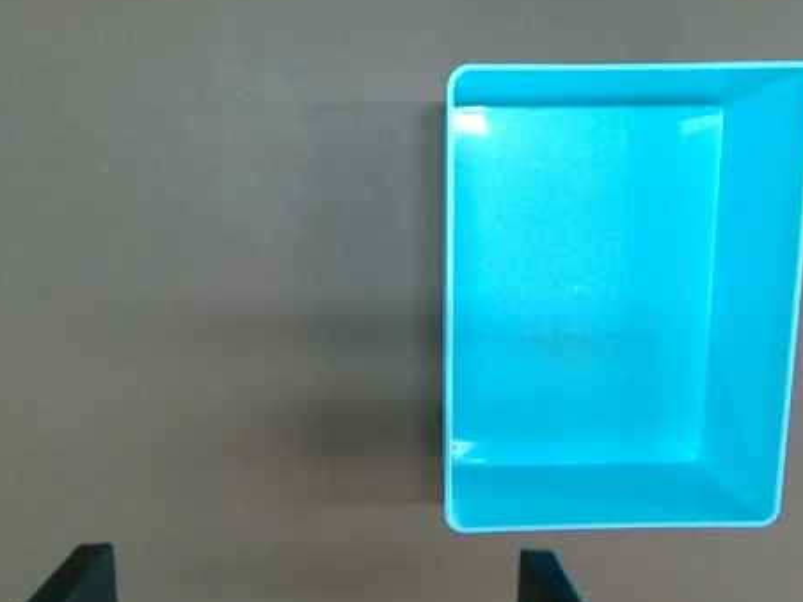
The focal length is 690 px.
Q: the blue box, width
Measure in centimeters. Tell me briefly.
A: I'd say 24.7 centimetres.
